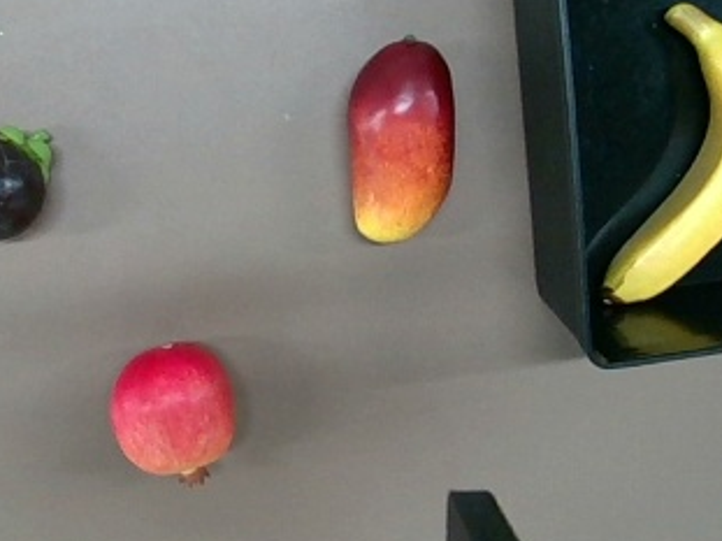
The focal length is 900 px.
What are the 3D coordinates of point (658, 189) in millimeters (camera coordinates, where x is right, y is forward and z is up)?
(192, 614, 55)

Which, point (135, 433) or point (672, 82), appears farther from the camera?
point (672, 82)

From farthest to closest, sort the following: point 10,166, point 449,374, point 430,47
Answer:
point 449,374
point 430,47
point 10,166

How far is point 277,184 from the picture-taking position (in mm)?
571

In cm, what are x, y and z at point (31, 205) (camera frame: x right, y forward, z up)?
(-19.5, 51.3, 3.8)

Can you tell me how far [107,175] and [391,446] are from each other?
0.261 meters

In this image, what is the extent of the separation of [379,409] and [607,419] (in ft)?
0.511

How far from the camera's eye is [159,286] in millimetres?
575

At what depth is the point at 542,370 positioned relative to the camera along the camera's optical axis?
0.631m

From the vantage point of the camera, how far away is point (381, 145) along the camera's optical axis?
20.57 inches

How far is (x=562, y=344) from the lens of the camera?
0.630 metres

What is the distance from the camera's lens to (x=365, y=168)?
53.6 centimetres

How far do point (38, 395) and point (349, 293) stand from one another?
214mm

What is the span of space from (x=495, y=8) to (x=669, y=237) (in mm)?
179

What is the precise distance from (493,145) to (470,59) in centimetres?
5.7

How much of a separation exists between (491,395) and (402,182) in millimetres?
178

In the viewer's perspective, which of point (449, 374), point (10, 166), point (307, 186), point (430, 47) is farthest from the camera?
point (449, 374)

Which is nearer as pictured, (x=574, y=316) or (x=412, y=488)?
(x=574, y=316)

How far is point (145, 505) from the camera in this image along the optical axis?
1.996ft

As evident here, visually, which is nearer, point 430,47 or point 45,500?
point 430,47

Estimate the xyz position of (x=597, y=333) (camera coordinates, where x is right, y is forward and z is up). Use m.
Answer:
(0.140, 0.570, -0.036)

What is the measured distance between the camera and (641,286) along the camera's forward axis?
1.959 feet

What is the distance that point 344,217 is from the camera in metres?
0.584
